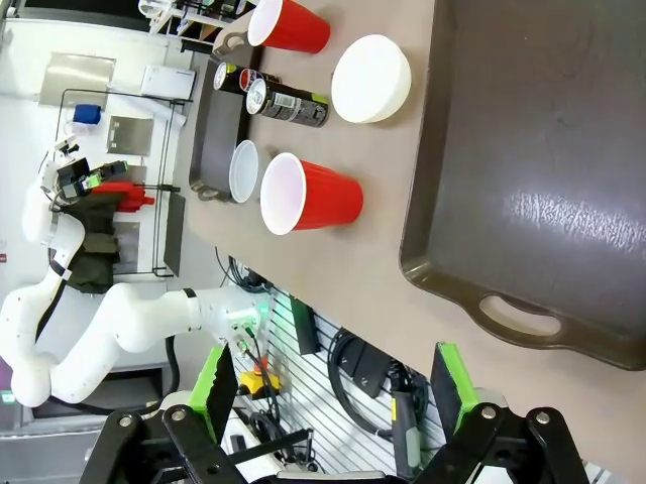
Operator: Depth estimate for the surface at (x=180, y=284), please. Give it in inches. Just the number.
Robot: 149.9
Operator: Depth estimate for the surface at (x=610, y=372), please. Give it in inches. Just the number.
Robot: 9.4
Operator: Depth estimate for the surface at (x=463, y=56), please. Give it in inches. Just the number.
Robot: 13.5
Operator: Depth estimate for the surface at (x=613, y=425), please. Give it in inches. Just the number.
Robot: 8.9
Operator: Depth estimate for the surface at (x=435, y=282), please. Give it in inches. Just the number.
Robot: 14.6
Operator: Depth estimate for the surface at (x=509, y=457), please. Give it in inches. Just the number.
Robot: 3.6
